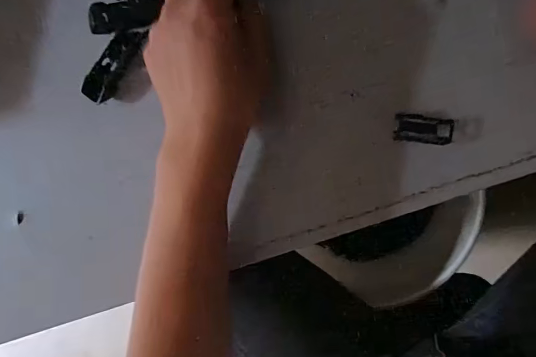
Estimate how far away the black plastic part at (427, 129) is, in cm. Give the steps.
Opposite edges: (395, 126), (454, 132)
Physical size ≈ 4.2 cm
Size in pixels = √((454 − 395)² + (132 − 126)²) = 59 px
Focal length ≈ 410 px
Depth = focal length × physical size ÷ size in pixels = 410 × 4.2 ÷ 59 = 29.2 cm
